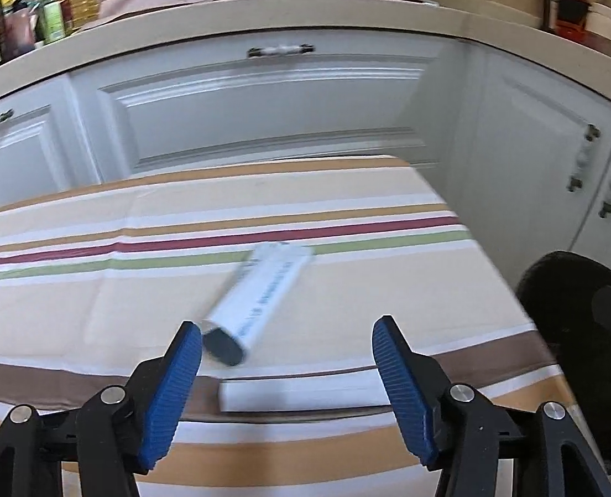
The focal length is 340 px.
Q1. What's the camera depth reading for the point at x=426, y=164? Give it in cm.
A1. 78.2cm

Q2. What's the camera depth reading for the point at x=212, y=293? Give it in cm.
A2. 21.9cm

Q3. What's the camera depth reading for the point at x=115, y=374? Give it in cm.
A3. 16.6cm

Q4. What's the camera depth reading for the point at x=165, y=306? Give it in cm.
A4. 20.9cm

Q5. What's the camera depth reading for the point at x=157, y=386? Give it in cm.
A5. 8.0cm

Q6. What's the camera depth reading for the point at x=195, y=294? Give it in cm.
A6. 21.8cm

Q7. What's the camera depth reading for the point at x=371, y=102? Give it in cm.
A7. 64.4cm

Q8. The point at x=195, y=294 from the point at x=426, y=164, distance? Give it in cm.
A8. 71.5cm

